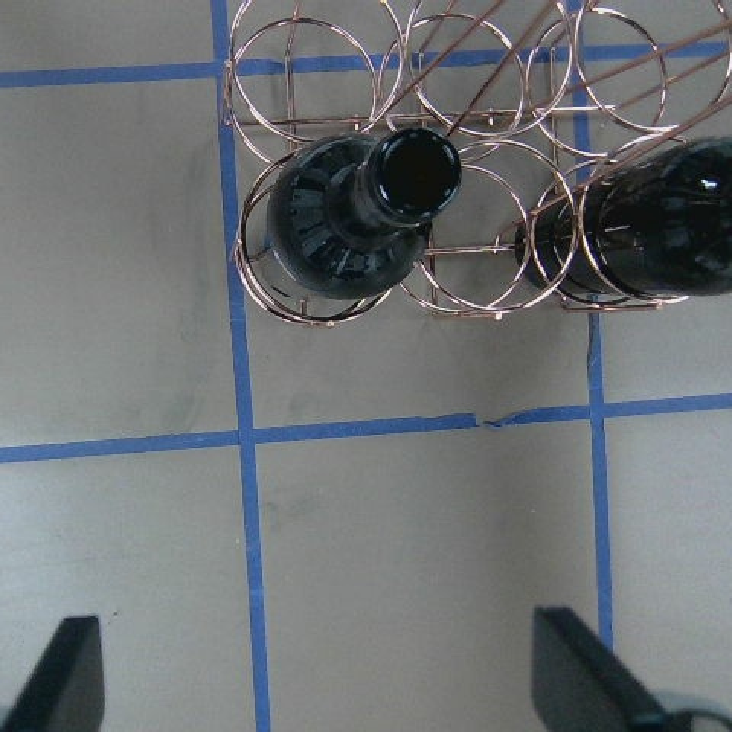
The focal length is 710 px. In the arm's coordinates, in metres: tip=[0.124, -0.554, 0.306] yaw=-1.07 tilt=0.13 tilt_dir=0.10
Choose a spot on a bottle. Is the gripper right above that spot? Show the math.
Bottle: pixel (664, 220)
Where the gripper would land: (256, 466)
Gap right in the picture ≈ 0.171 m
Gap up in the picture ≈ 0.123 m
Picture right, in the arm's axes = (cos(yaw), sin(yaw)) = (cos(-1.07), sin(-1.07)) = (0.480, -0.877)
Picture up, in the arm's axes = (-sin(yaw), cos(yaw)) = (0.877, 0.480)
Move = gap right · picture right + gap up · picture up = 0.171 · (0.480, -0.877) + 0.123 · (0.877, 0.480) = (0.190, -0.091) m
New position = tip + move = (0.124, -0.554) + (0.190, -0.091) = (0.314, -0.645) m
Distance to move = √(0.190² + (-0.091)²) = 0.211 m
Lined up (within 0.02 m)? 0.211 ≥ 0.02, so no
